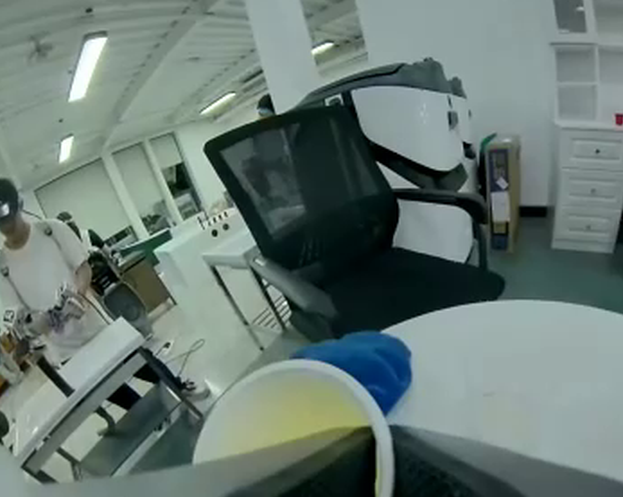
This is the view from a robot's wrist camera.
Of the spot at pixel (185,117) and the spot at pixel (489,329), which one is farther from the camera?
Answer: The spot at pixel (185,117)
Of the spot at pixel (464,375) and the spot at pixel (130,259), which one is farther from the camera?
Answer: The spot at pixel (130,259)
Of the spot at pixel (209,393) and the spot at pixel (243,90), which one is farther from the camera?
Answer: The spot at pixel (243,90)
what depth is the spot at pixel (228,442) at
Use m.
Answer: 0.1 m
